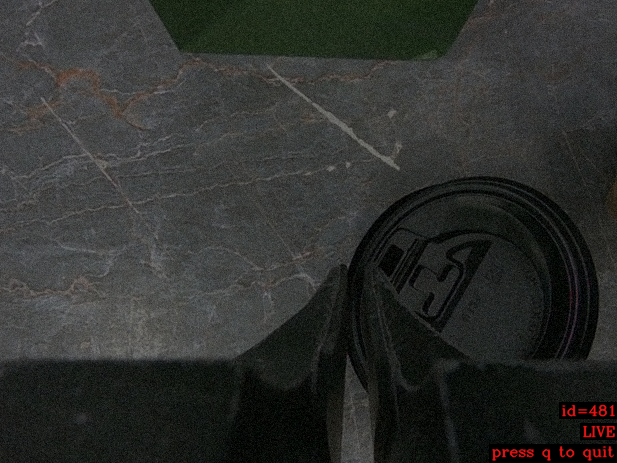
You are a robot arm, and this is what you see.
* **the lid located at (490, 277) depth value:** 17 centimeters
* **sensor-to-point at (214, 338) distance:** 19 centimeters
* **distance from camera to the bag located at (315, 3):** 16 centimeters
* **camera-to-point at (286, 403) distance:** 5 centimeters
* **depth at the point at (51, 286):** 19 centimeters
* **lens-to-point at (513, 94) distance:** 19 centimeters
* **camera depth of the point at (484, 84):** 19 centimeters
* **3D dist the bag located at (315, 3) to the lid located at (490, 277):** 12 centimeters
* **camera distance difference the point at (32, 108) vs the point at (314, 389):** 12 centimeters
